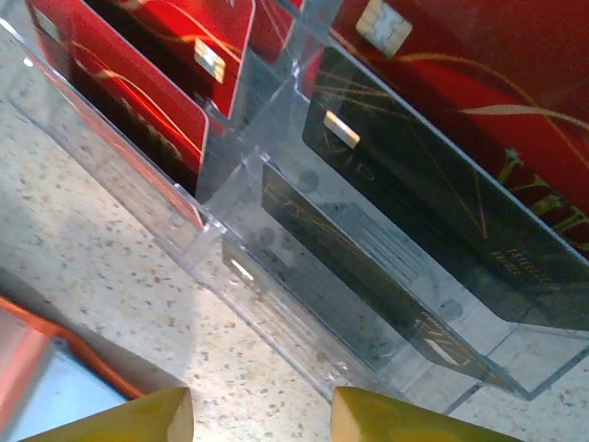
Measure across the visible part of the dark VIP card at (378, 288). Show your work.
True size ≈ 8.5 cm
Opposite edges: (263, 187), (482, 380)
Size in the image = √((482 − 263)² + (380 − 187)²) = 292 px
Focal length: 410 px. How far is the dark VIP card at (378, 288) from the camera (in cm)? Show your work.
Depth = focal length × true size ÷ size in the image = 410 × 8.5 ÷ 292 = 11.9 cm
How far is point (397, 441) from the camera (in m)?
0.068
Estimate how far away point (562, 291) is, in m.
0.090
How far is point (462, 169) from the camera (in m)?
0.082
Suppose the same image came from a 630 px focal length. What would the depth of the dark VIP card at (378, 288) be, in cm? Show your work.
Depth = focal length × true size ÷ size in the image = 630 × 8.5 ÷ 292 = 18.3 cm
